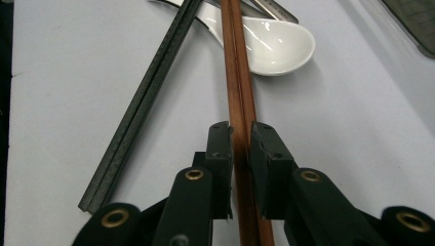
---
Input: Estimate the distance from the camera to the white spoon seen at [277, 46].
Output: about 0.132 m
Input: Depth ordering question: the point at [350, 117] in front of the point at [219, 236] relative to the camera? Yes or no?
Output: no
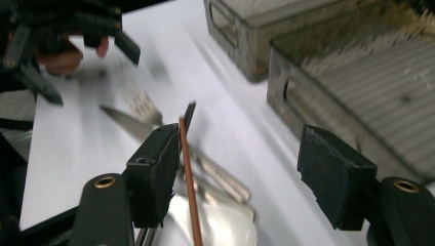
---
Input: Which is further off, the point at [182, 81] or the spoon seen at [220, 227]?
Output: the point at [182, 81]
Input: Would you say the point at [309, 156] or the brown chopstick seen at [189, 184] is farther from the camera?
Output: the brown chopstick seen at [189, 184]
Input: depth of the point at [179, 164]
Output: about 0.216 m
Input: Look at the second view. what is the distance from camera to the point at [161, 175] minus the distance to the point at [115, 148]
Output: about -0.168 m
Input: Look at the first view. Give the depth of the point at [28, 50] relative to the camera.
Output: about 0.156 m
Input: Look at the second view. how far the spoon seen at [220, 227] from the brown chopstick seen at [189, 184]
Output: about 0.040 m
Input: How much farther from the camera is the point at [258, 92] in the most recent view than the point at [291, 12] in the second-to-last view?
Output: 0.103 m
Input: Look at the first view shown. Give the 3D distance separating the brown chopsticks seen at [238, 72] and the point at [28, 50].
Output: about 0.151 m
